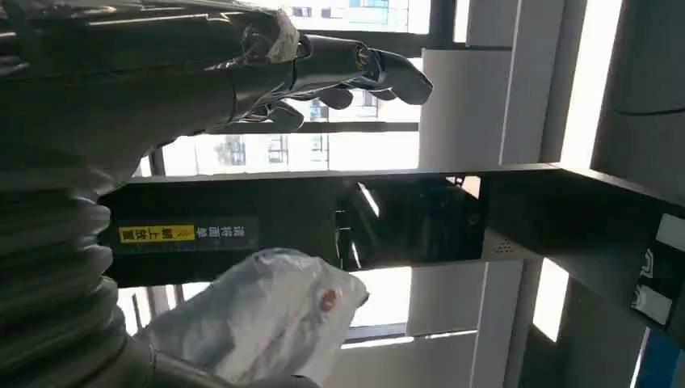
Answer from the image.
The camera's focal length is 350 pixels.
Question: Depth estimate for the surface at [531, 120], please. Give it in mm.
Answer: It's roughly 2385 millimeters from the lens.

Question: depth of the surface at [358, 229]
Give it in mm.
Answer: Roughly 496 millimeters.

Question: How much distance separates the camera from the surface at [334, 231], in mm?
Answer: I'd say 491 millimeters.

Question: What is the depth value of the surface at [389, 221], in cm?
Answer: The surface at [389, 221] sits about 49.9 centimeters away.

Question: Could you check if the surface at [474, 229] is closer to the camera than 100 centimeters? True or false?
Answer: True

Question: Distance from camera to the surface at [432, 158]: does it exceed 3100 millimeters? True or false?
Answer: False

